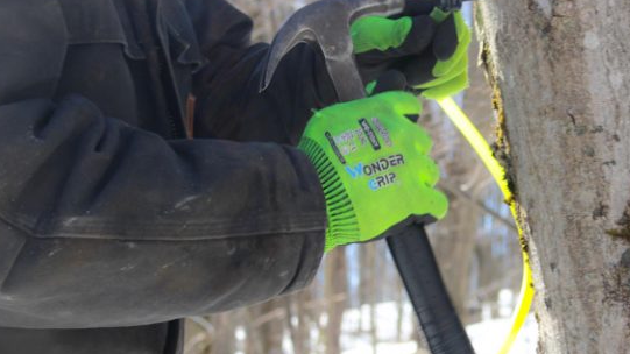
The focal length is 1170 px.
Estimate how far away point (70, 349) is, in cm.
84.2
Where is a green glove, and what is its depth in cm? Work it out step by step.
Location: (373, 167)
Edges: (356, 100), (388, 233)
Apparent size = √((388 − 356)² + (233 − 100)²) = 137 px
Physical size ≈ 10.0 cm
Depth = focal length × physical size ÷ apparent size = 1170 × 10.0 ÷ 137 = 85.4 cm
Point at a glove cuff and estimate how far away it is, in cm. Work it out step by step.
Location: (332, 198)
Edges: (306, 137), (347, 242)
Apparent size = √((347 − 306)² + (242 − 137)²) = 113 px
Physical size ≈ 8.2 cm
Depth = focal length × physical size ÷ apparent size = 1170 × 8.2 ÷ 113 = 84.9 cm
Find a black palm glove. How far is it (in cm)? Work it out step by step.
Location: (415, 44)
Edges: (352, 27), (466, 59)
Apparent size = √((466 − 352)² + (59 − 27)²) = 118 px
Physical size ≈ 10.3 cm
Depth = focal length × physical size ÷ apparent size = 1170 × 10.3 ÷ 118 = 102.1 cm
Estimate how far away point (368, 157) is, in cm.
85.1
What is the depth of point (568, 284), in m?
0.823
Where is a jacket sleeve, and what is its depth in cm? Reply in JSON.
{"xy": [246, 71], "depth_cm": 108.8}
